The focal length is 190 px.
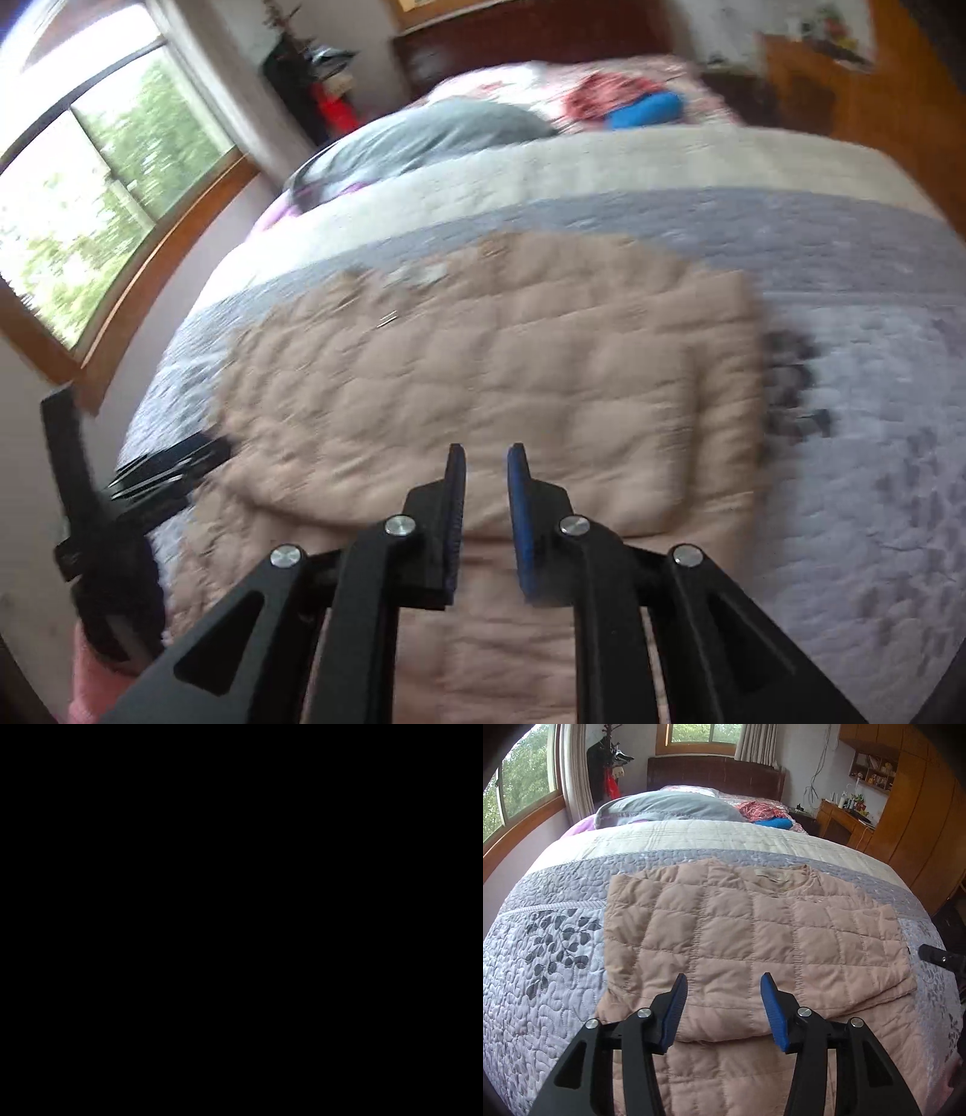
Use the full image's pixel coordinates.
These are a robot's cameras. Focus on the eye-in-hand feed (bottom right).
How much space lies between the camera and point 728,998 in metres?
0.16

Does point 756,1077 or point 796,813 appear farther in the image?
point 796,813

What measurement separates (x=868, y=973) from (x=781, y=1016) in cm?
19.2

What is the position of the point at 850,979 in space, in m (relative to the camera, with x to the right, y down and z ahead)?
(0.151, 0.060, 0.178)

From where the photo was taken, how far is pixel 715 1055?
151mm

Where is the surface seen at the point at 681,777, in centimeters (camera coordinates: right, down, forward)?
(-53.6, -194.0, 173.9)

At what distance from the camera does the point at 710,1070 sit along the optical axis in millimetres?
141

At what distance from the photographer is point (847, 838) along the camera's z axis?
1.74 meters

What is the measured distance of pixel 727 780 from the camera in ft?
5.92

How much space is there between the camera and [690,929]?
0.672 ft

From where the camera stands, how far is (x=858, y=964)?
0.19 m

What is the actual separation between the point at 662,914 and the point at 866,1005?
0.29m

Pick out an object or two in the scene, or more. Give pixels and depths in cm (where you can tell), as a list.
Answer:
- bed [558, 980]
- pink quilted jacket [739, 935]: 20.7 cm
- grey pillow [670, 805]: 65.3 cm

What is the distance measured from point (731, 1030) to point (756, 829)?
1.690 feet

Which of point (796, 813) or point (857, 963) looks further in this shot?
point (796, 813)

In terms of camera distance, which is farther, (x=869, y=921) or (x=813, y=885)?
(x=813, y=885)

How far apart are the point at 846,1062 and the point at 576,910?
0.36 meters

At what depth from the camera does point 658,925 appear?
201 mm
